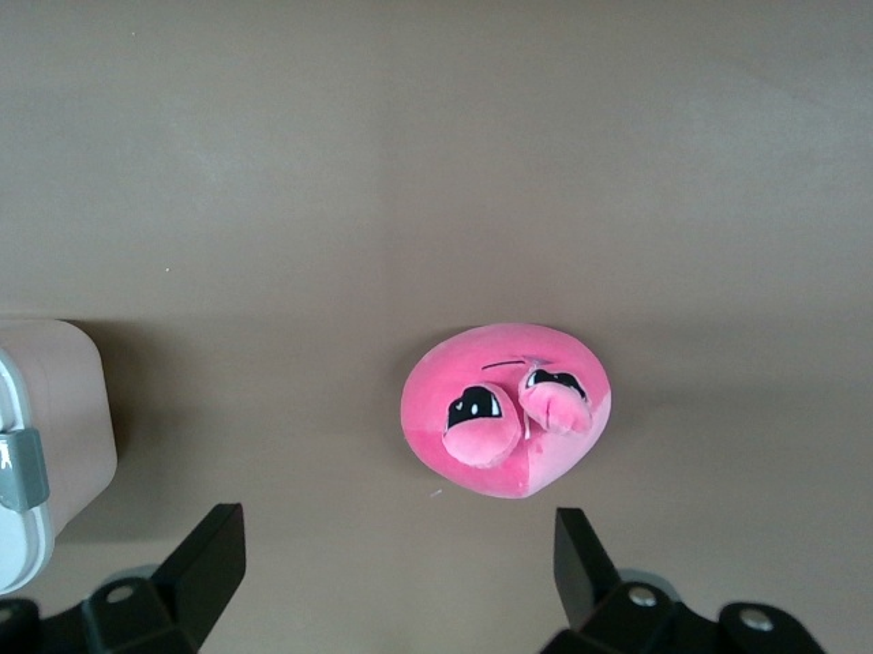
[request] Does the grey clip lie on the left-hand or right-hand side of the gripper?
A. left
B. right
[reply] A
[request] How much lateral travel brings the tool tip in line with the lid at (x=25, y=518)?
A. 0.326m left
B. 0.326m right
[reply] A
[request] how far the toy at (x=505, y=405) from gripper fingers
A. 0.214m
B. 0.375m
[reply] A
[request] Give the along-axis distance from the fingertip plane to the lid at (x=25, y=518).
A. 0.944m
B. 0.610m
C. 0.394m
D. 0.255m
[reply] D
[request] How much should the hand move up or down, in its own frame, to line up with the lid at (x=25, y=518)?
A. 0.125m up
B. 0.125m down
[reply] B
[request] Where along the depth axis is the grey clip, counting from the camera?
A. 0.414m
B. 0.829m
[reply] A
